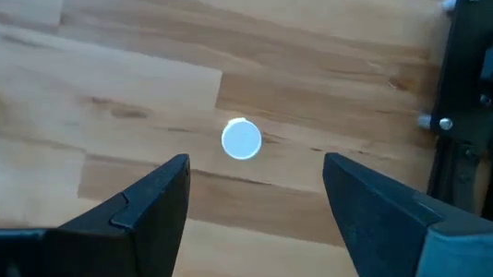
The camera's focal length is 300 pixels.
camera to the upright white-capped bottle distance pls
0.201 m
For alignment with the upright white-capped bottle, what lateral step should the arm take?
0.005 m left
